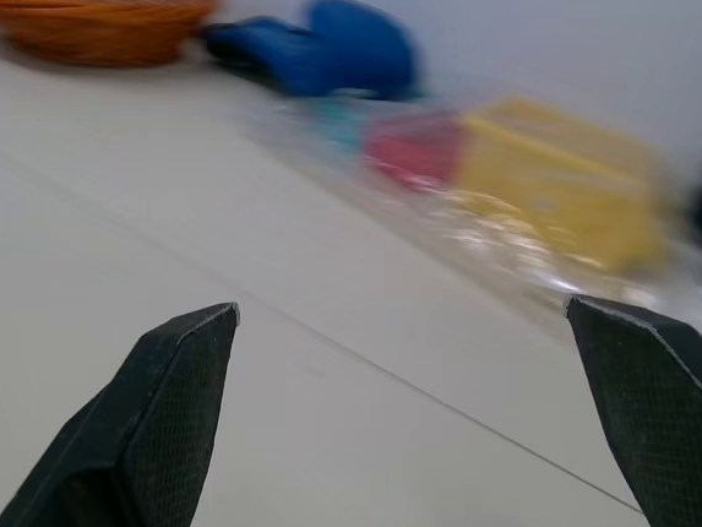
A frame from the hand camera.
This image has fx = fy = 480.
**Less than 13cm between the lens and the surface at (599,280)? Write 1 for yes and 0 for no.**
0

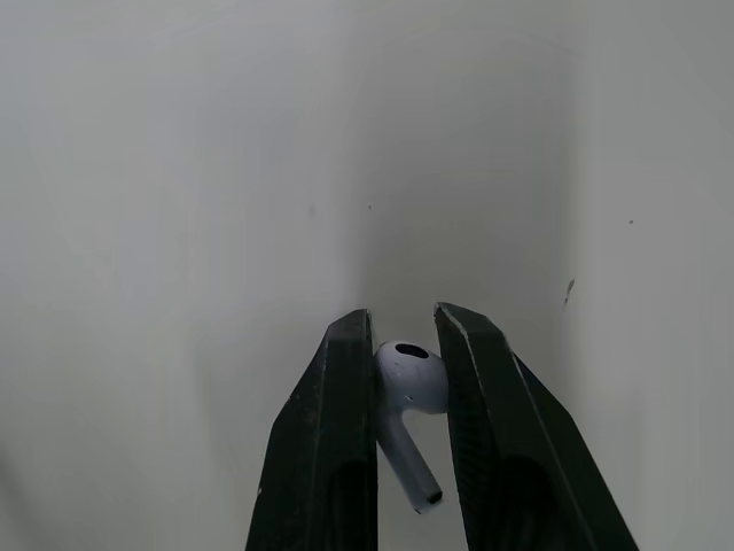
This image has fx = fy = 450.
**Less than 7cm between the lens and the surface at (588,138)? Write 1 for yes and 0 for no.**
0

